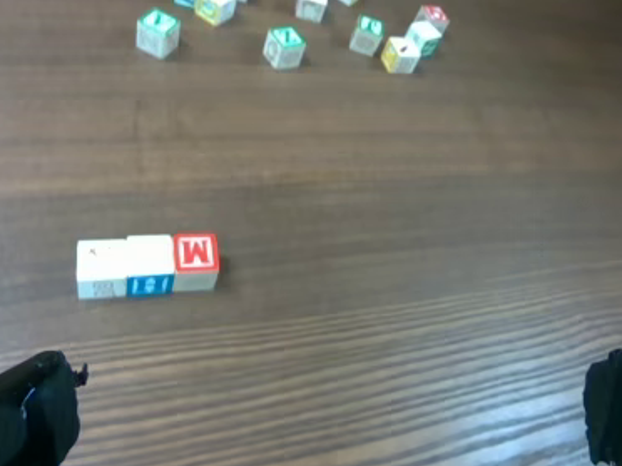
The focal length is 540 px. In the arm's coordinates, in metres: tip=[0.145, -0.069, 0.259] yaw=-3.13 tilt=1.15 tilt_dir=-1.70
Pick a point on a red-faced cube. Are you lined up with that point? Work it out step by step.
Red-faced cube: pixel (194, 244)
Spot straight below the gripper: below the image
Gap right in the image ≈ -0.026 m
Gap up in the image ≈ 0.173 m
Image right, in the arm's axes = (cos(yaw), sin(yaw)) = (cos(-3.13), sin(-3.13)) = (-1.000, -0.012)
Image up, in the arm's axes = (-sin(yaw), cos(yaw)) = (0.012, -1.000)
Move = gap right * image right + gap up * image up = -0.026 * (-1.000, -0.012) + 0.173 * (0.012, -1.000) = (0.028, -0.173) m
Target = tip + move = (0.145, -0.069) + (0.028, -0.173) = (0.173, -0.242) m
Length of the move = sqrt(0.028^2 + (-0.173)^2) = 0.175 m
Lined up (within 0.02 m)? 0.175 >= 0.02, so no
